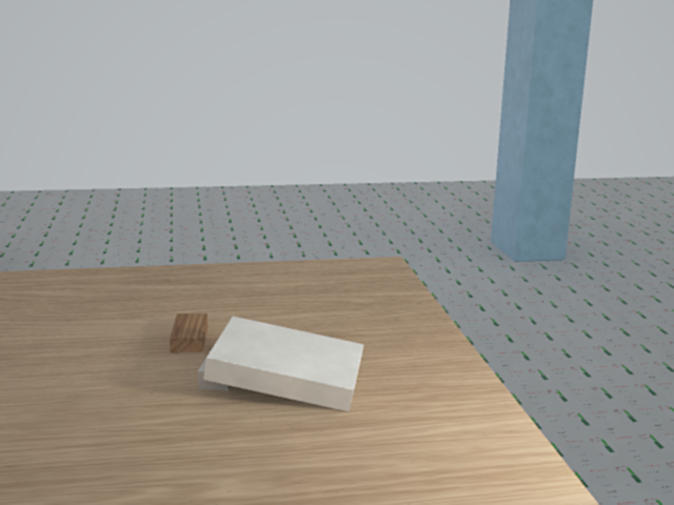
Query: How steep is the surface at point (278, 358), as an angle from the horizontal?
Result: 9 degrees
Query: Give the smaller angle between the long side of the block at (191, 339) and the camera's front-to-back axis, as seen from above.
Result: 4 degrees
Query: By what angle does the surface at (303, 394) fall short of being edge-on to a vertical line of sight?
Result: 0 degrees
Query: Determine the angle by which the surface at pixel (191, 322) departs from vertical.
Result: 90 degrees
